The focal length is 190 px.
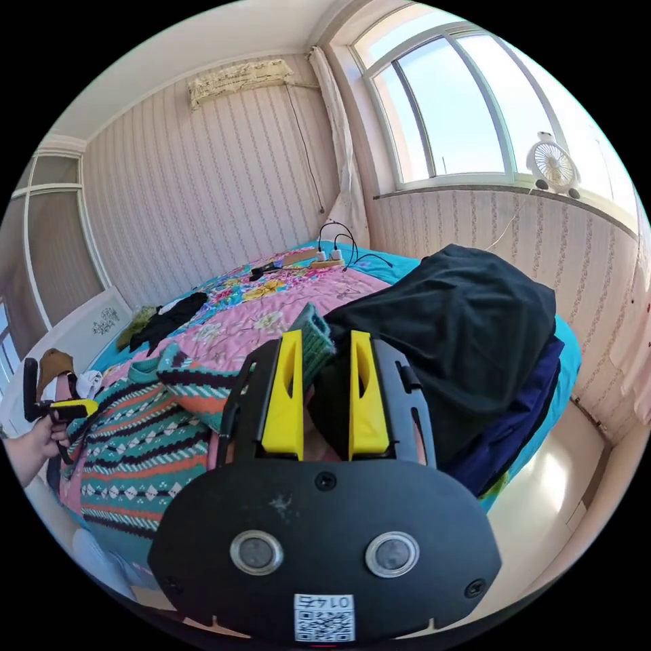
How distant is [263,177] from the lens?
1.368m

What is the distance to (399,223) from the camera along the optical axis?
1381 millimetres

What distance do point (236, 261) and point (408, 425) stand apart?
200.1 cm

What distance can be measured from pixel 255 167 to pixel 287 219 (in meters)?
0.611

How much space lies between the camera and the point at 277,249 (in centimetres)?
176.8

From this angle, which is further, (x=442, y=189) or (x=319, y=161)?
(x=319, y=161)

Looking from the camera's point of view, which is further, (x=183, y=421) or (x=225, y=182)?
(x=225, y=182)

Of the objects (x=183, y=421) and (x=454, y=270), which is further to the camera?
(x=183, y=421)

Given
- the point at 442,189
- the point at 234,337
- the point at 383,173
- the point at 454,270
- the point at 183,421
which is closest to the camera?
the point at 454,270

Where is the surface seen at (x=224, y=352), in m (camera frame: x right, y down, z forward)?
(-0.294, 0.058, 0.509)

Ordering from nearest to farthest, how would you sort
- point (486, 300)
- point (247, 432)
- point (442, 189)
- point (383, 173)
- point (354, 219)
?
point (247, 432), point (486, 300), point (442, 189), point (383, 173), point (354, 219)

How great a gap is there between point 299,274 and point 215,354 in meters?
0.637

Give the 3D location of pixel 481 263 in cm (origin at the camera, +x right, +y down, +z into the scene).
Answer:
(21.3, -9.4, 20.0)

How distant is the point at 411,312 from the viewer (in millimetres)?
207

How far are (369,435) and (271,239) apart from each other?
1966 millimetres

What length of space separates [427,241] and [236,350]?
1427 mm

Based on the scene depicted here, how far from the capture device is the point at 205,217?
138.0 centimetres

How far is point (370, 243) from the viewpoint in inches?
71.05

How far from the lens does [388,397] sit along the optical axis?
7.4cm

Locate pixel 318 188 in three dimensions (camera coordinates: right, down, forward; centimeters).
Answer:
(-7.4, -140.4, 156.2)

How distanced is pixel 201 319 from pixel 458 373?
39.80 inches

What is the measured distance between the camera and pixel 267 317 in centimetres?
61.7

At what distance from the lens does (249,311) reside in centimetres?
71.0
